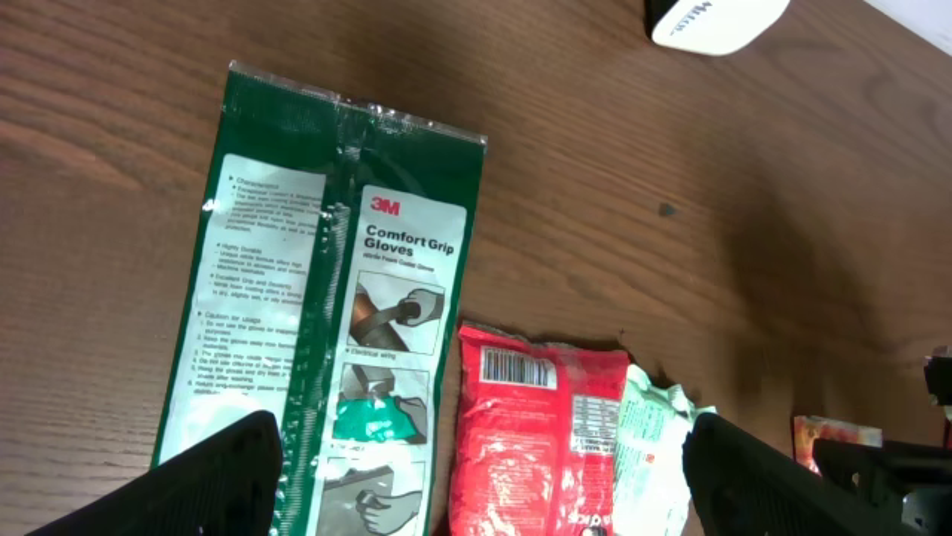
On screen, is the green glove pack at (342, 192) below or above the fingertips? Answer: Above.
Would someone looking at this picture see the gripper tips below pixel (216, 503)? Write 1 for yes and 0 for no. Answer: 0.
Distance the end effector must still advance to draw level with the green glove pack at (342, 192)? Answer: Around 0.174m.
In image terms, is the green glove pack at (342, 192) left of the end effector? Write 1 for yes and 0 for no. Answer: 1
